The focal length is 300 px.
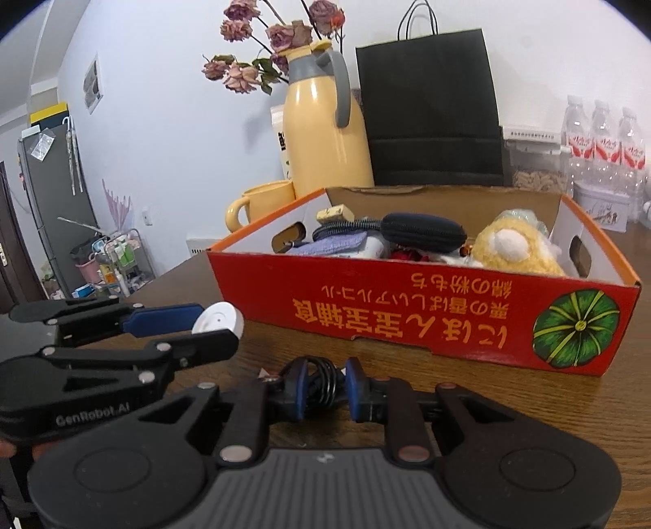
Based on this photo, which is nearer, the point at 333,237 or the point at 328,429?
the point at 328,429

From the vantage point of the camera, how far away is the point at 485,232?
18.8cm

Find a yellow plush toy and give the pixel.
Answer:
(512, 248)

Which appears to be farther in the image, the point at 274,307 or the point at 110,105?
the point at 110,105

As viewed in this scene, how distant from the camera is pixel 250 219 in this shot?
1.713 ft

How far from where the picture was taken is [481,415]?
7.3 centimetres

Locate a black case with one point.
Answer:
(423, 232)

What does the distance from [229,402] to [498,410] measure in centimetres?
7.7

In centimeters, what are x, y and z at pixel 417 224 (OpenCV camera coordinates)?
(7.2, -5.5, 22.8)

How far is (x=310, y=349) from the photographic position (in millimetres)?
227

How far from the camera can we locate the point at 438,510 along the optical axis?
0.127 feet

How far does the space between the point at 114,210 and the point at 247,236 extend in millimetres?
2008

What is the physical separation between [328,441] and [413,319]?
0.300 feet

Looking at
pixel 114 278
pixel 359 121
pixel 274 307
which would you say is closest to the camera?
pixel 274 307

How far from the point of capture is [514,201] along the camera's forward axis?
301 mm

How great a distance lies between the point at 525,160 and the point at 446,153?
0.471ft

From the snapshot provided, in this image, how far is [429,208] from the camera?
14.20 inches

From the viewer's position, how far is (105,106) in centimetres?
116.4

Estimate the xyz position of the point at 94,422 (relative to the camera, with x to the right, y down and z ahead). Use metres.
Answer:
(-0.093, 0.051, 0.086)
